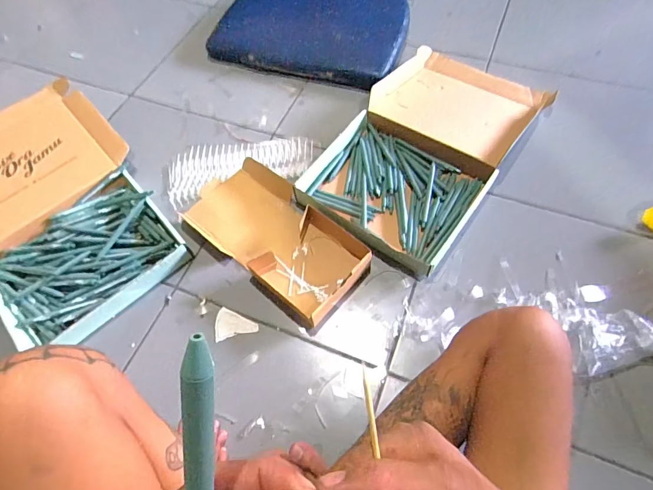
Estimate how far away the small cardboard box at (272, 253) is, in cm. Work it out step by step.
Endpoints: (209, 184), (345, 299)
True size ≈ 33.9 cm
Apparent size = √((345 - 209)² + (299 - 184)²) = 178 px
Focal length ≈ 390 px
Depth = focal length × true size / apparent size = 390 × 33.9 / 178 = 74.3 cm
